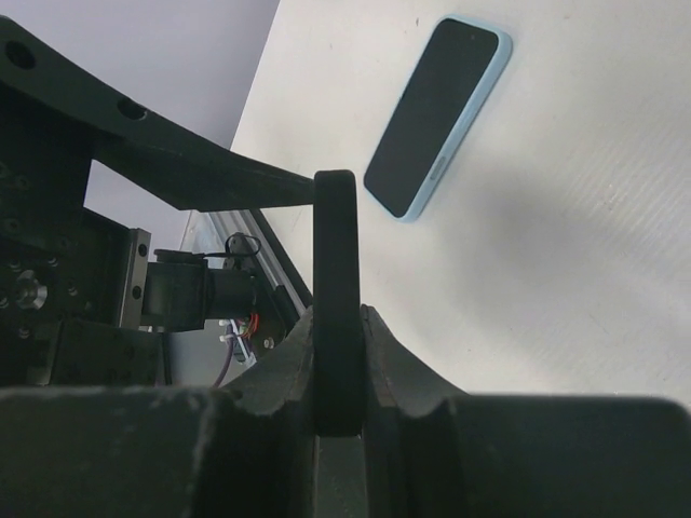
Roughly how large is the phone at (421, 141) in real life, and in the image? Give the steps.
Actual span ≈ 14.6 cm
Edge pixels: (388, 209), (481, 23)
Span in the image = √((481 − 388)² + (209 − 23)²) = 208 px
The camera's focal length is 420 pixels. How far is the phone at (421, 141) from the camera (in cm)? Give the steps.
Depth = focal length × actual span ÷ span in the image = 420 × 14.6 ÷ 208 = 29.5 cm
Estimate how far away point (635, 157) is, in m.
0.22
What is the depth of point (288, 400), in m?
0.07
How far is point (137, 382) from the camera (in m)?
0.17
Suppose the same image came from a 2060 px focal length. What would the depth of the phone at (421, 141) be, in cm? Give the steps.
Depth = focal length × actual span ÷ span in the image = 2060 × 14.6 ÷ 208 = 144.6 cm
